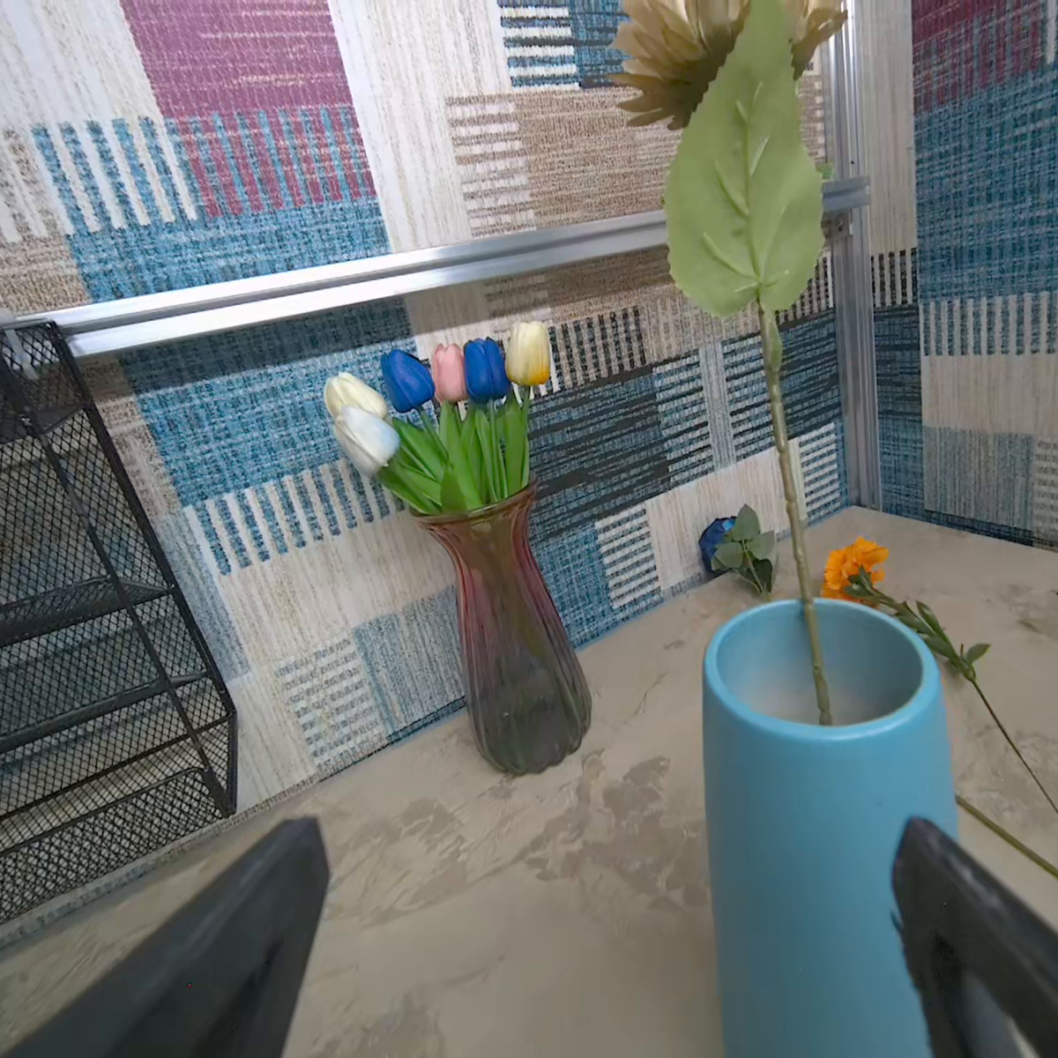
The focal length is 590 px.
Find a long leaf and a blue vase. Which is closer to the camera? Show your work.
Long leaf: pixel (744, 185), depth ≈ 20.4 cm
Blue vase: pixel (815, 795), depth ≈ 16.4 cm
Comparison: 16.4 < 20.4
Closer: blue vase
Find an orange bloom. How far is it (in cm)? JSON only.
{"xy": [856, 560], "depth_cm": 61.2}
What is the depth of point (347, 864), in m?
0.430
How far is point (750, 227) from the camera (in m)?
0.210
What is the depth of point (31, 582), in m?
0.418
